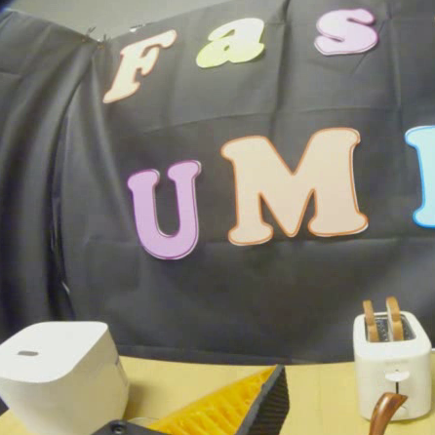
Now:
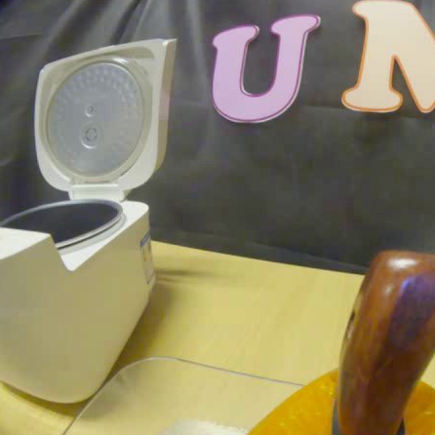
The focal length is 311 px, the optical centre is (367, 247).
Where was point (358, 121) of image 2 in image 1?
[246, 251]
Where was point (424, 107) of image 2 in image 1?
[290, 232]
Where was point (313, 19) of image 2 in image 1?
[195, 165]
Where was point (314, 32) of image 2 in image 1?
[199, 177]
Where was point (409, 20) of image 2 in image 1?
[265, 155]
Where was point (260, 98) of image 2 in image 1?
[173, 238]
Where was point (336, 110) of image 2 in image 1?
[228, 245]
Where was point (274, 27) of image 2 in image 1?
[169, 173]
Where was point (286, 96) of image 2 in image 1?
[190, 237]
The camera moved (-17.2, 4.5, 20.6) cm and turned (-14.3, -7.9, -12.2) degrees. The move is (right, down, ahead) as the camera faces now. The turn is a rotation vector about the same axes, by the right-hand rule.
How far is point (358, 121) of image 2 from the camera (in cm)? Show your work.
In image 1: (246, 251)
Lens distortion: too large to triangulate
Depth ~ 58.3 cm
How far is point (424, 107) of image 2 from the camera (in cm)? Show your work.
In image 1: (290, 232)
Lens distortion: too large to triangulate
Depth ~ 56.5 cm
